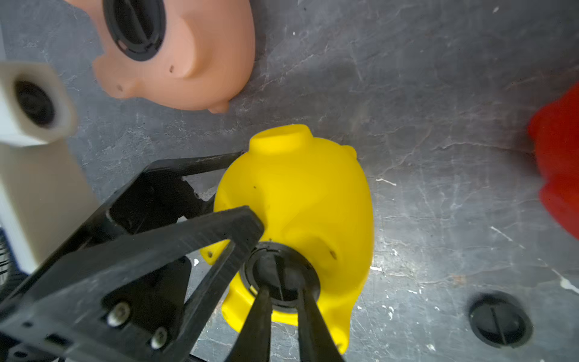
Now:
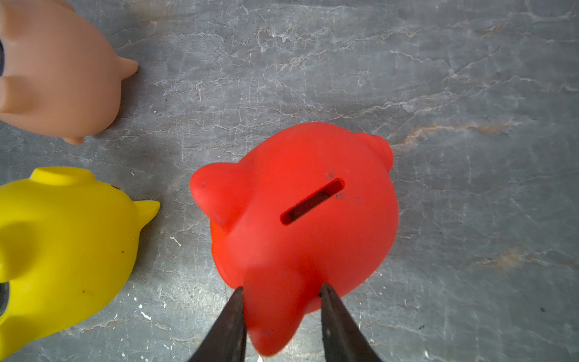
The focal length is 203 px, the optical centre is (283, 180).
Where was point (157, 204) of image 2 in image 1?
[352, 148]
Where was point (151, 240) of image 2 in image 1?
hidden
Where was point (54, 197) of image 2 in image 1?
[321, 156]
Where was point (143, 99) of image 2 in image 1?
[270, 24]
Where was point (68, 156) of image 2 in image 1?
[205, 135]
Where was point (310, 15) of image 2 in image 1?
out of view
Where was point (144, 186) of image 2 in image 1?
[317, 134]
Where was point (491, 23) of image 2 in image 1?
out of view
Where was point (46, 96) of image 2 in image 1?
[217, 36]
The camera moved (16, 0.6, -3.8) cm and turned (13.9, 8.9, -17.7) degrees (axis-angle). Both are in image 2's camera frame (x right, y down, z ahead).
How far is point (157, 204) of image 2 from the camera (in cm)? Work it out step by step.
Match in image 1: (352, 148)
Lens distortion: small
With the camera's turn undone = (352, 148) rotated by (-13.9, -8.9, 17.7) degrees = (318, 214)
Shift in x = 318 - 157 = 161 px
Pixels from centre = 318 - 283 = 35 px
Depth = (focal length · move right - pixels from centre · move ahead) / shift = (203 · 16 - 35 · (-3.8)) / 161 = (3248 - (-133)) / 161 = 3381 / 161 = 21.0 cm
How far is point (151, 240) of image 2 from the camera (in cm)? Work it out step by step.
Match in image 1: hidden, so can't triangulate
Depth ≈ 21.4 cm
